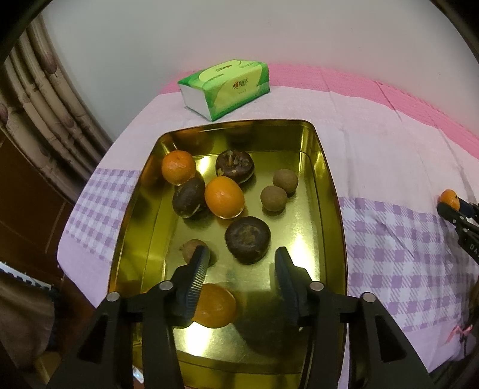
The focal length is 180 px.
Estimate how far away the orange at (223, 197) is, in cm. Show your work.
Actual span ≈ 3.4 cm
Endpoints: (207, 206), (240, 189)
Span in the image = √((240 − 207)² + (206 − 189)²) = 37 px
Depth = focal length × actual span / span in the image = 180 × 3.4 / 37 = 16.5 cm
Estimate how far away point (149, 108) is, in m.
0.35
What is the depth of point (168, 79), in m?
0.49
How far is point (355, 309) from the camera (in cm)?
6.2
